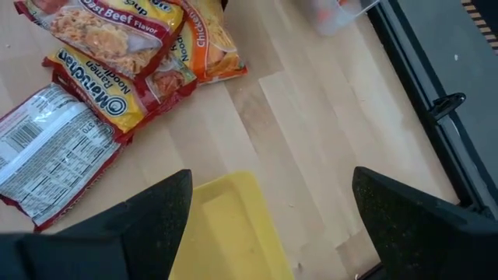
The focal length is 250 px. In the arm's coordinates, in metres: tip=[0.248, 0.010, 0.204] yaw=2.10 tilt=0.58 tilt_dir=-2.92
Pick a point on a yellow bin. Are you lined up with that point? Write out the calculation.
Yellow bin: at (226, 226)
Spot straight below the gripper: (220, 185)
Gap right in the image ≈ 0.008 m
Gap up in the image ≈ -0.051 m
Image right, in the arm's axes = (cos(yaw), sin(yaw)) = (cos(2.10), sin(2.10)) = (-0.505, 0.863)
Image up, in the arm's axes = (-sin(yaw), cos(yaw)) = (-0.863, -0.505)
Move = gap right × image right + gap up × image up = 0.008 × (-0.505, 0.863) + (-0.051) × (-0.863, -0.505) = (0.040, 0.033) m
Goal = tip + move = (0.248, 0.010) + (0.040, 0.033) = (0.288, 0.043) m
Length of the move = √(0.040² + 0.033²) = 0.052 m
Lined up (within 0.02 m)? 0.052 ≥ 0.02, so no
